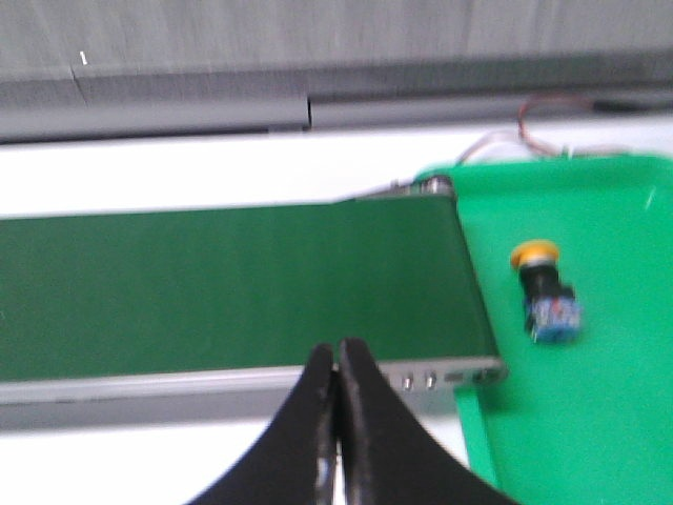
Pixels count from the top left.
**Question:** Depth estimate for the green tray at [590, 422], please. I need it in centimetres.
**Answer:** 34.3 centimetres

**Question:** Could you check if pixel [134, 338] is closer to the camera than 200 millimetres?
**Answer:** nope

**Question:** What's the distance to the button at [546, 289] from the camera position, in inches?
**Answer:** 14.9 inches

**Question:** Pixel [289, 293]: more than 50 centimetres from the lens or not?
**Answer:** nope

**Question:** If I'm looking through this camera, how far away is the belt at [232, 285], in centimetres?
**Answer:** 34.9 centimetres

